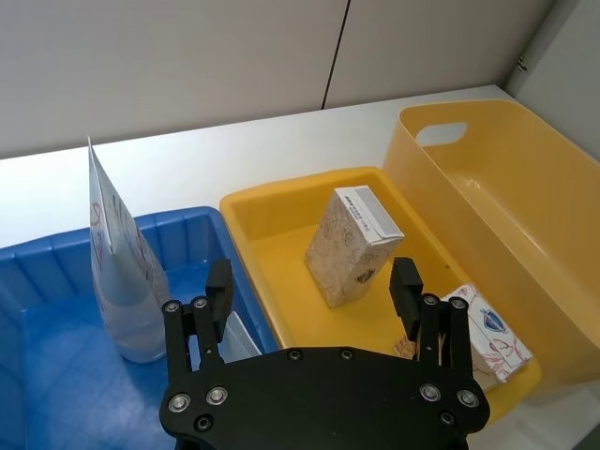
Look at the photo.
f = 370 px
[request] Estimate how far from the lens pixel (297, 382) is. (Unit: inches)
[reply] approx. 4.5in
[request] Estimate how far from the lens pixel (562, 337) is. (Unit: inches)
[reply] approx. 10.4in
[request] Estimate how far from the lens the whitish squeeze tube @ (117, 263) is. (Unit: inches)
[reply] approx. 7.2in
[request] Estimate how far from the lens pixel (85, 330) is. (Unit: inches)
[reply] approx. 11.6in
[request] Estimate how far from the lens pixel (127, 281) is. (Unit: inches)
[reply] approx. 7.5in
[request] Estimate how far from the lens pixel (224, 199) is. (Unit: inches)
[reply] approx. 12.6in
